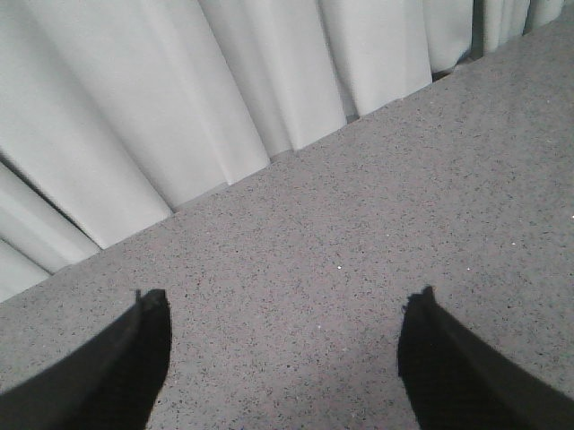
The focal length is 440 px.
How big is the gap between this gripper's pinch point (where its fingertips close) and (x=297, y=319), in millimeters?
386

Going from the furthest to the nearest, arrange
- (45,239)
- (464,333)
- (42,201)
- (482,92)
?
(482,92), (45,239), (42,201), (464,333)

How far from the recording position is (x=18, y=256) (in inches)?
21.72

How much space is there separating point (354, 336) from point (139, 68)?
367 millimetres

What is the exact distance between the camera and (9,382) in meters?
0.510

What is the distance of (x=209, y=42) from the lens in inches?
18.67

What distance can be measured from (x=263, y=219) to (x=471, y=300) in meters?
0.266

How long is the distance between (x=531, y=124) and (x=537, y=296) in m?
0.256

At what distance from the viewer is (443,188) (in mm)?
560

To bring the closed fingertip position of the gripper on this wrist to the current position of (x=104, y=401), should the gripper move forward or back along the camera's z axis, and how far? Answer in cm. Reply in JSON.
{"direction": "back", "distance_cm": 4.2}

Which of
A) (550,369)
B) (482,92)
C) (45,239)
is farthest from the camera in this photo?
(482,92)

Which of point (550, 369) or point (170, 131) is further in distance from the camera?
point (170, 131)

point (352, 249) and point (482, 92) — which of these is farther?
point (482, 92)

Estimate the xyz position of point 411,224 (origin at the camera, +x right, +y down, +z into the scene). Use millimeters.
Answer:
(150, 33, 537)

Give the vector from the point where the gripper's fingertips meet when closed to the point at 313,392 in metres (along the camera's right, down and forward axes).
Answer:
(0.026, 0.159, 0.321)

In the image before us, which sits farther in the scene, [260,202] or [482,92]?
[482,92]

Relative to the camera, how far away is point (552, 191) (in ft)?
1.734

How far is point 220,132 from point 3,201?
0.250 m

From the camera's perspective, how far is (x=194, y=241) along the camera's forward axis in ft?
1.919

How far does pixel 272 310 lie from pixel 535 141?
0.402 metres

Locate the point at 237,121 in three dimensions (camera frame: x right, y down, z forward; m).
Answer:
(-0.063, -0.095, 0.556)

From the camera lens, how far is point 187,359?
48.5 centimetres

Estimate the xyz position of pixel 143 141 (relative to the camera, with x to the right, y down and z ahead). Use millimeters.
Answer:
(-177, -69, 544)

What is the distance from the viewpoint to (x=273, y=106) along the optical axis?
0.592 m

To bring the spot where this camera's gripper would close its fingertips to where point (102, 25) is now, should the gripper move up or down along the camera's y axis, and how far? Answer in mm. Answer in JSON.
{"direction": "up", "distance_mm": 204}

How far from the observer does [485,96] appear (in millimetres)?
647

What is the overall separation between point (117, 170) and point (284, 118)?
0.225m
